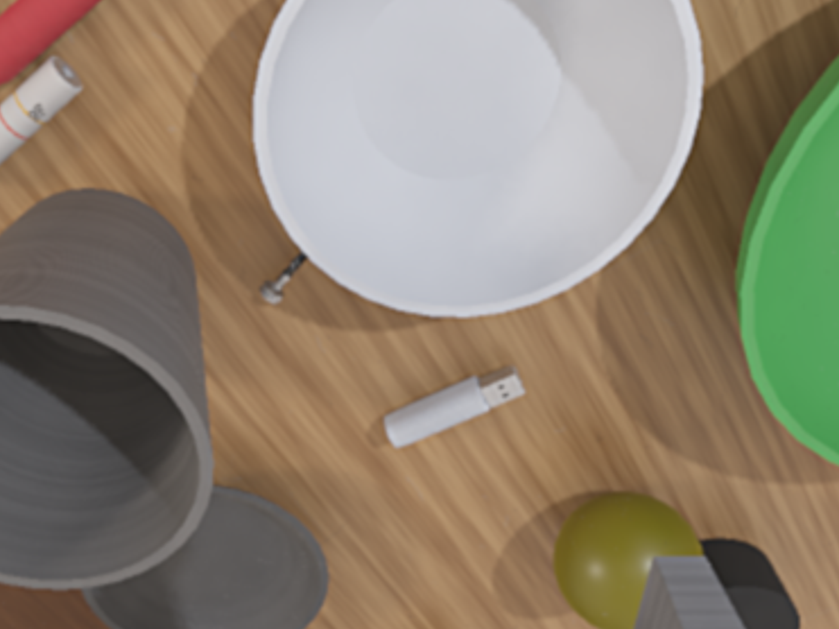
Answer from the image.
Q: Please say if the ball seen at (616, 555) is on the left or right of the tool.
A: right
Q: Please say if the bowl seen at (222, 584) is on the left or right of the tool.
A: left
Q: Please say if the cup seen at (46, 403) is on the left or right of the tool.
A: left
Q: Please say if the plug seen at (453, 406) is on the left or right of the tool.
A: right
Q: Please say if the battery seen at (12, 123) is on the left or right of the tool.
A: left
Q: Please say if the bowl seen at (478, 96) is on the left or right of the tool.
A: right
